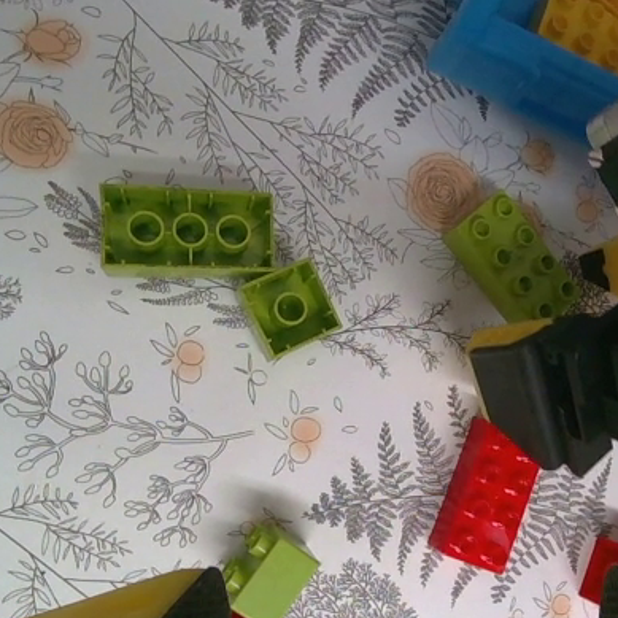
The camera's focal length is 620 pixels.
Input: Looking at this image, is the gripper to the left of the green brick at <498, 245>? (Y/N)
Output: Y
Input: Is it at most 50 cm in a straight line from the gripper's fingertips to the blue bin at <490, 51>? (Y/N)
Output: Y
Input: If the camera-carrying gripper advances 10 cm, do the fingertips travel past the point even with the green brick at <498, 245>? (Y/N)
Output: N
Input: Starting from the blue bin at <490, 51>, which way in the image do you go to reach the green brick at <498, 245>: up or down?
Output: down
